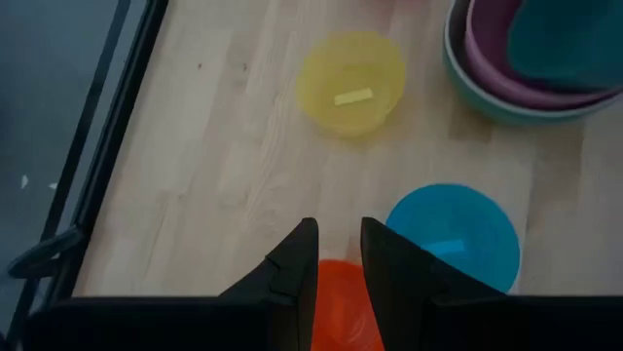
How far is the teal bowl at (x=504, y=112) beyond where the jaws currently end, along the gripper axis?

18.9 cm

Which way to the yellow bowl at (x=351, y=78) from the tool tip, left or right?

right

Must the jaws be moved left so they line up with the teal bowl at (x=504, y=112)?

no

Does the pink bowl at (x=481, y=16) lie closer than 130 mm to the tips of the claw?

no

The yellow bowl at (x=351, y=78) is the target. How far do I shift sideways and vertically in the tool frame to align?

right: 3.5 cm and up: 3.9 cm

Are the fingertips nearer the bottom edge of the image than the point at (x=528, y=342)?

no

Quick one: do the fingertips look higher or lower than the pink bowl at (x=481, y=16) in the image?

lower

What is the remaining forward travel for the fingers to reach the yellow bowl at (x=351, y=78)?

30.9 cm

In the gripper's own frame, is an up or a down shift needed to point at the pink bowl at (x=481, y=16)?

up

